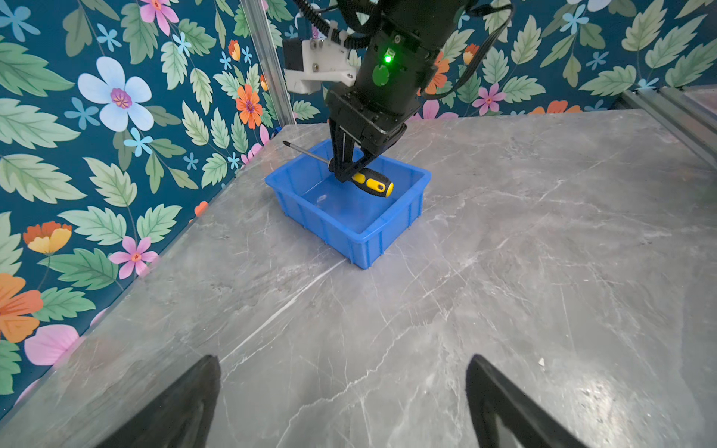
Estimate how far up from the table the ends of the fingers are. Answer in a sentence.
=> The fingertips are 14.6 cm off the table.
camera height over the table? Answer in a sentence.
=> The camera is 24.5 cm above the table.
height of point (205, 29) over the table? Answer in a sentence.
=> Measured up from the table, point (205, 29) is at 23.5 cm.
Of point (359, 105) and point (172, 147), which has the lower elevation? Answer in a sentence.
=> Of point (359, 105) and point (172, 147), point (172, 147) is lower.
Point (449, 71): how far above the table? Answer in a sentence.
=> Point (449, 71) is 8.3 cm above the table.
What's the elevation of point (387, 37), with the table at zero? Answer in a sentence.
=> Point (387, 37) is 21.3 cm above the table.
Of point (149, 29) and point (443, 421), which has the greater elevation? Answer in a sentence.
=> Of point (149, 29) and point (443, 421), point (149, 29) is higher.
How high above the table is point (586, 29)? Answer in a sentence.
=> Measured up from the table, point (586, 29) is at 12.1 cm.
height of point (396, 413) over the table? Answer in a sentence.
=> Relative to the table, the height of point (396, 413) is 0.0 cm.
